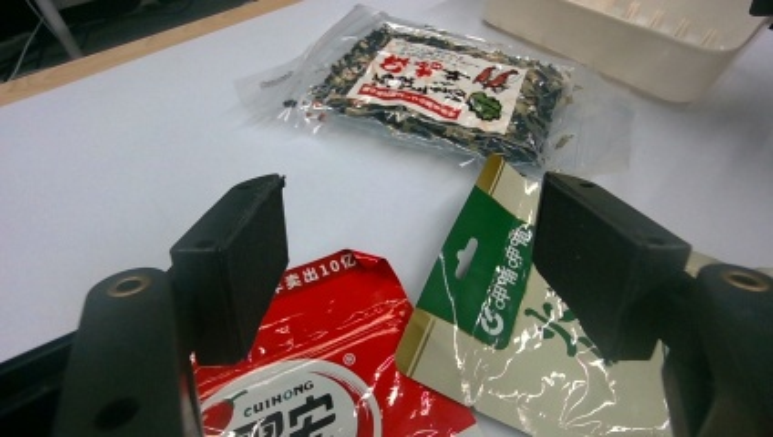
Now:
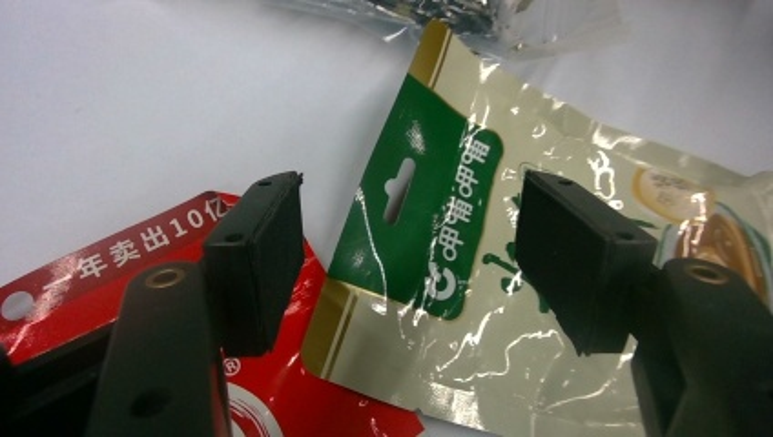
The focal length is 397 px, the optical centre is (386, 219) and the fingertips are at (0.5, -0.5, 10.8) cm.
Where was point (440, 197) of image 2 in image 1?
[494, 264]
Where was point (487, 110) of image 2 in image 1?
[531, 212]
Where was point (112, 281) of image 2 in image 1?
[284, 297]
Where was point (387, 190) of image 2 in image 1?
[458, 257]
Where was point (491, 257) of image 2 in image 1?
[531, 311]
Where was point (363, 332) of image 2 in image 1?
[437, 347]
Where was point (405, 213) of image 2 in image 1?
[470, 273]
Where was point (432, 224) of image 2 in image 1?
[488, 283]
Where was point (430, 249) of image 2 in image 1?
[486, 298]
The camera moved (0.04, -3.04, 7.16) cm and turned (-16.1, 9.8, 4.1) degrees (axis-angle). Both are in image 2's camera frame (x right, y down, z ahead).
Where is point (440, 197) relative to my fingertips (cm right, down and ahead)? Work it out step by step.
In image 1: (494, 264)
Lens distortion: small
Without the rotation = (494, 264) rotated by (16.1, -9.8, -4.1) degrees = (423, 146)
Shift in y = 146 − 197 = -51 px
Pixels from centre = 146 − 219 = -73 px
Depth = (focal length × move down − pixels from centre × move ahead) / shift = (397 × (-3.04) − (-73) × 7.16) / (-51) = (-1206.88 − (-522.68)) / (-51) = -684.2 / (-51) = 13.4 cm
Right of the camera = (x − centre x) × depth / focal length = (440 − 386) × 13.4 / 397 = 1.8 cm
Down from the camera = (y − centre y) × depth / focal length = (197 − 219) × 13.4 / 397 = -0.7 cm
From the fingertips = (right, down, depth) − fingertips = (1.8, -0.7, 13.4) − (0.5, -0.5, 10.8) = (1.3, -0.2, 2.6) cm
Would the fingertips close on that exact spot? no
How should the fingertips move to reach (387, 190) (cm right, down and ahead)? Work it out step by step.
In image 1: (458, 257)
Lens distortion: small
Without the rotation = (458, 257) rotated by (16.1, -9.8, -4.1) degrees = (388, 142)
Shift in y = 142 − 190 = -48 px
Pixels from centre = 142 − 219 = -77 px
Depth = (focal length × move down − pixels from centre × move ahead) / shift = (397 × (-3.04) − (-77) × 7.16) / (-48) = (-1206.88 − (-551.32)) / (-48) = -655.56 / (-48) = 13.7 cm
Right of the camera = (x − centre x) × depth / focal length = (387 − 386) × 13.7 / 397 = 0.0 cm
Down from the camera = (y − centre y) × depth / focal length = (190 − 219) × 13.7 / 397 = -1.0 cm
From the fingertips = (right, down, depth) − fingertips = (0.0, -1.0, 13.7) − (0.5, -0.5, 10.8) = (-0.5, -0.5, 2.9) cm
Would the fingertips close on that exact spot? no
